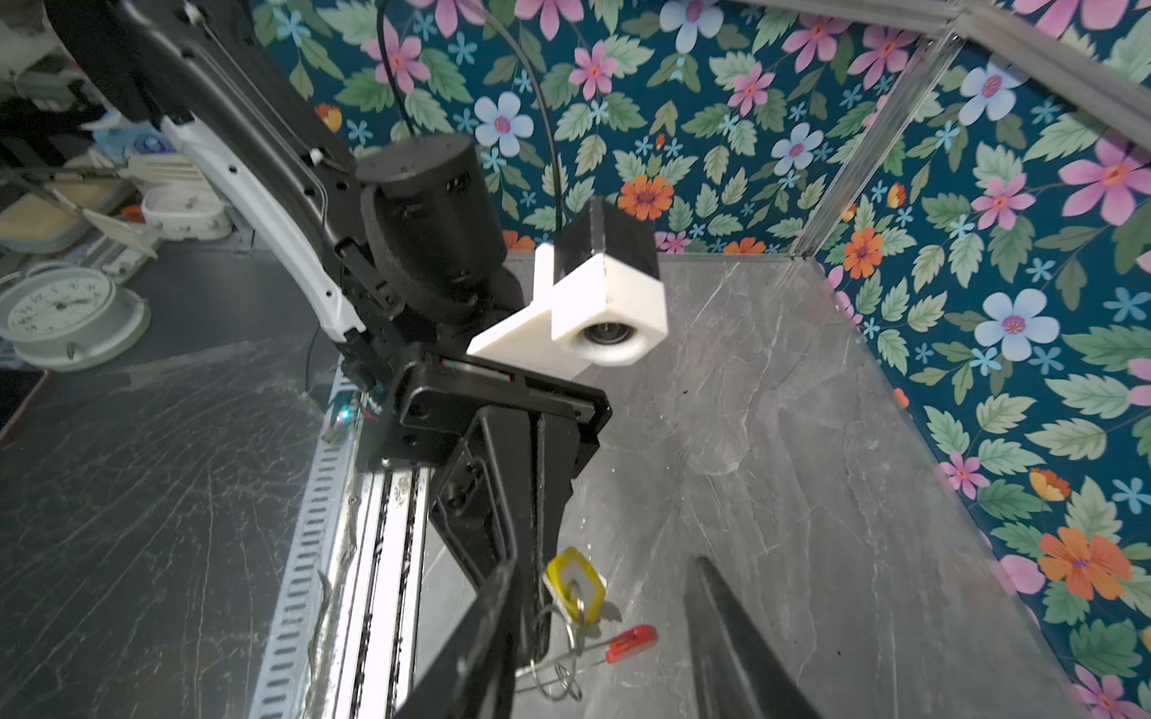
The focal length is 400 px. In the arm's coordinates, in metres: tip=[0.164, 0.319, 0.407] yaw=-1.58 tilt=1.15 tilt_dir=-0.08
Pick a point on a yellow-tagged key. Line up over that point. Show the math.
Yellow-tagged key: pixel (573, 577)
Spot straight below the gripper: (575, 611)
Offset right in the image: about 0.000 m
Offset up in the image: about 0.010 m
Image right, in the arm's axes = (cos(yaw), sin(yaw)) = (cos(-1.58), sin(-1.58)) = (-0.009, -1.000)
Image up, in the arm's axes = (-sin(yaw), cos(yaw)) = (1.000, -0.009)
Move = offset right * image right + offset up * image up = 0.000 * (-0.009, -1.000) + 0.010 * (1.000, -0.009) = (0.010, 0.000) m
New position = tip + move = (0.164, 0.319) + (0.010, 0.000) = (0.174, 0.319) m
Length of the move = sqrt(0.010^2 + 0.000^2) = 0.010 m
Lined up before the move (within 0.02 m)? 0.010 < 0.02, so yes
